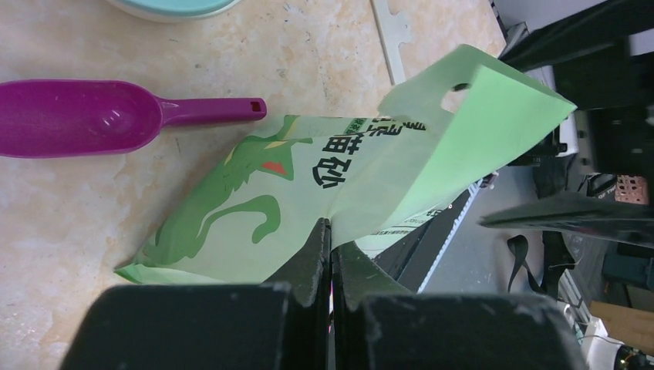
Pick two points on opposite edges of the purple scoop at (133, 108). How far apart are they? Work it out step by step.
Real size ≈ 5.6 cm
Edges: (133, 83), (133, 150)
Size in pixels = 150 − 83 = 67 px
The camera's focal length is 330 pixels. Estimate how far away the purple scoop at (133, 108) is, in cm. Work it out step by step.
Depth = focal length × real size ÷ size in pixels = 330 × 5.6 ÷ 67 = 27.6 cm
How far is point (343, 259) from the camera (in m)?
0.097
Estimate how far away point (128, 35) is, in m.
0.303
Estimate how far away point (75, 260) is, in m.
0.289
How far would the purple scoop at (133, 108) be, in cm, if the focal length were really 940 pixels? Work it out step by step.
Depth = focal length × real size ÷ size in pixels = 940 × 5.6 ÷ 67 = 78.6 cm
